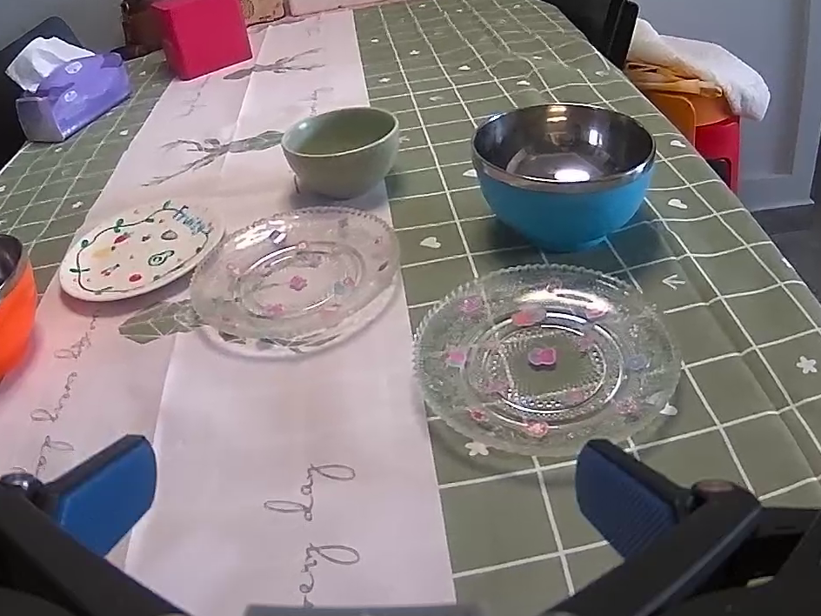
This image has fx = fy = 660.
I need the width of the pale green bowl near <332, 164>. Report lengths in cm. Return JSON.
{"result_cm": 9.0}
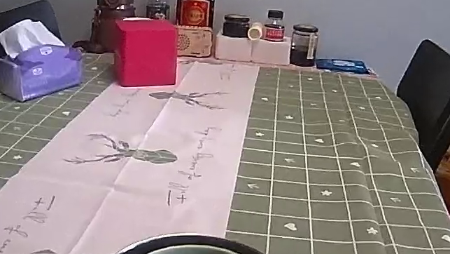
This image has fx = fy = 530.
I need the width of the red box near <149, 42>. Report lengths in cm. Return JSON.
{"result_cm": 12.8}
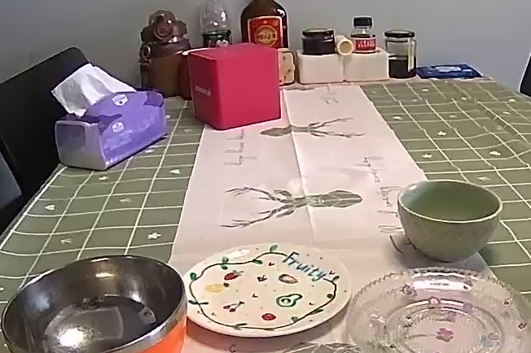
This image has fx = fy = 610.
I need the width of the green ceramic bowl. Report lengths in cm. Return JSON.
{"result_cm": 8.7}
